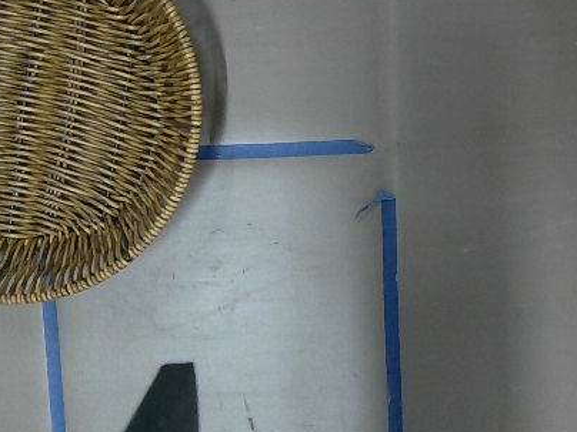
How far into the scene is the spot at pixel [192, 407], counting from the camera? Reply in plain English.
It's 5.8 inches away.
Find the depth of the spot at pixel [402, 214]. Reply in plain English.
About 17.6 inches.
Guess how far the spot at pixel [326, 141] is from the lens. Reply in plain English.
Looks like 17.4 inches.
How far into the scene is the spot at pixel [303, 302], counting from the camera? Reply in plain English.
Estimated at 18.2 inches.
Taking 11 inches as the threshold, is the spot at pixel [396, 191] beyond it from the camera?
Yep.
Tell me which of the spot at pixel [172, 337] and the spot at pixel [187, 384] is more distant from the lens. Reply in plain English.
Probably the spot at pixel [172, 337].
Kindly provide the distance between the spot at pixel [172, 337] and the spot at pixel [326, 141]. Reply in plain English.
Roughly 6.8 inches.
